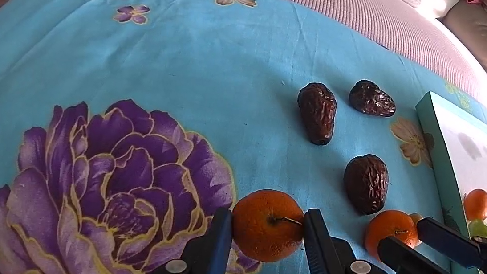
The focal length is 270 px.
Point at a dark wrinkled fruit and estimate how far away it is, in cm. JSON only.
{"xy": [315, 99], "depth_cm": 22.1}
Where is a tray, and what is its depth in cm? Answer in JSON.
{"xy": [471, 155], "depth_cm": 30.4}
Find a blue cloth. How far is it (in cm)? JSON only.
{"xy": [43, 171], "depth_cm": 12.9}
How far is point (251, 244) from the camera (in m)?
0.12
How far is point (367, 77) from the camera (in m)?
0.32
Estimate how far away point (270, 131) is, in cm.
21.4
